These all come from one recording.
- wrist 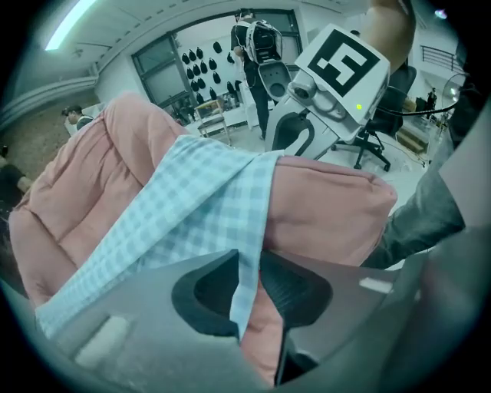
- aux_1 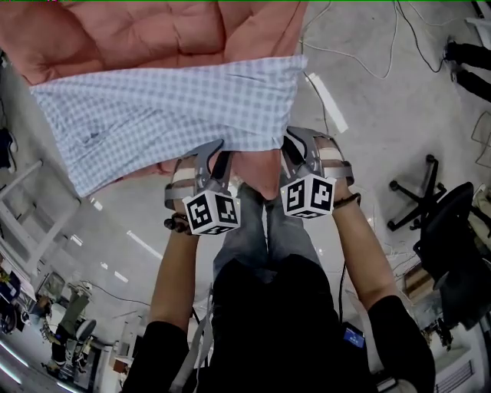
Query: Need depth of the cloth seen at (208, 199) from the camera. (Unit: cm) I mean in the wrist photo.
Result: About 11.8 cm.
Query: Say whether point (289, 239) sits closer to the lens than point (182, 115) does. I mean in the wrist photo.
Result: Yes.
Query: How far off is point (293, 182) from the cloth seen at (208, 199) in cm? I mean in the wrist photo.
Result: About 8.5 cm.
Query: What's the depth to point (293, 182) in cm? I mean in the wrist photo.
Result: About 9.7 cm.
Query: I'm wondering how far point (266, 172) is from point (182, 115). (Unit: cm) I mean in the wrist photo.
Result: About 296.9 cm.
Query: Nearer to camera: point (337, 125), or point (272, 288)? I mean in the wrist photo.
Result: Point (272, 288).
